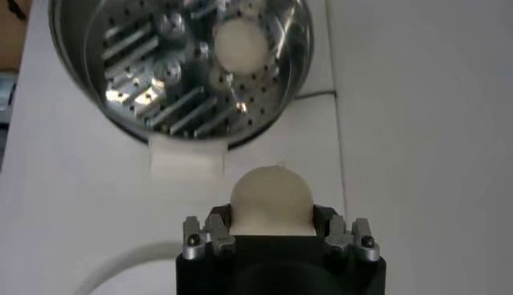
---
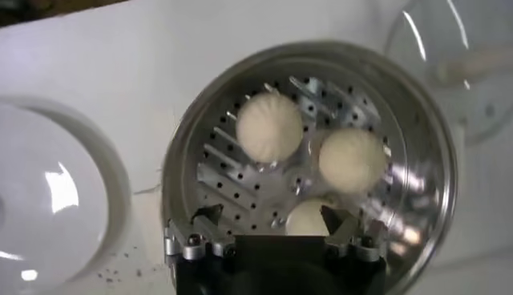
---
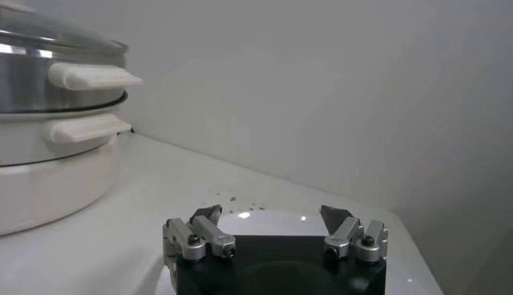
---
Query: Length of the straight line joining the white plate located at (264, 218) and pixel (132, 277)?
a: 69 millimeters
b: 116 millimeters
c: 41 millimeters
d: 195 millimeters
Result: d
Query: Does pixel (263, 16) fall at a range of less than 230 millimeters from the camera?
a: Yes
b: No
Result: b
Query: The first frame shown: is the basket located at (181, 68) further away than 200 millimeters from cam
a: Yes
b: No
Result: a
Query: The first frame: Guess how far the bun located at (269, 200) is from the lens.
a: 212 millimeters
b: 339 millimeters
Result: a
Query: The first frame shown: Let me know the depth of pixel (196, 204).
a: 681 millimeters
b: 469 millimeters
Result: b
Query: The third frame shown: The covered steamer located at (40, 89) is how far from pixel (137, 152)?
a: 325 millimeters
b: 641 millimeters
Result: a
